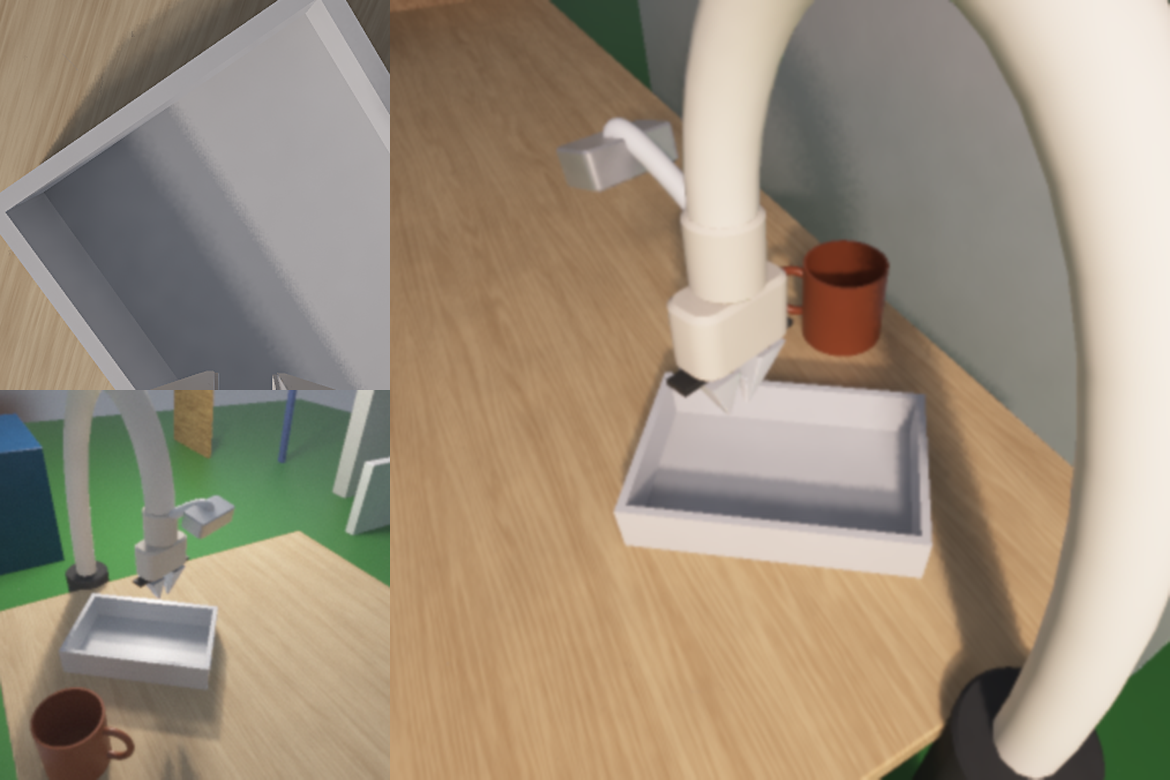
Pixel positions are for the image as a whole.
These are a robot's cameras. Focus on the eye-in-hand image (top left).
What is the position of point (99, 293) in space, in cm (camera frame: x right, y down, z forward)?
(-4.1, 4.3, 25.5)

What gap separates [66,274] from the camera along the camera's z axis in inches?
9.34

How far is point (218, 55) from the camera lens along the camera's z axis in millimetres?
207

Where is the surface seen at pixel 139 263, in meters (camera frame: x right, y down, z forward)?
(-0.026, 0.031, 0.269)

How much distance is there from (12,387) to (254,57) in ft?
0.636

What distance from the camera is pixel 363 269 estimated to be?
10.28 inches

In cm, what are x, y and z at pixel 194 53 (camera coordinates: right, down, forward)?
(0.0, -6.0, 25.4)

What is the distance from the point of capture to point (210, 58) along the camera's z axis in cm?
20.7

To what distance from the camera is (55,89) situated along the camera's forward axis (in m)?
0.261

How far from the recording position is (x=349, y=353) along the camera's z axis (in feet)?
0.881

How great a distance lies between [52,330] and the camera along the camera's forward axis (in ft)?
0.921

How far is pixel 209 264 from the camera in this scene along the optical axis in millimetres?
266

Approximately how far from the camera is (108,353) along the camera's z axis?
23.0 centimetres
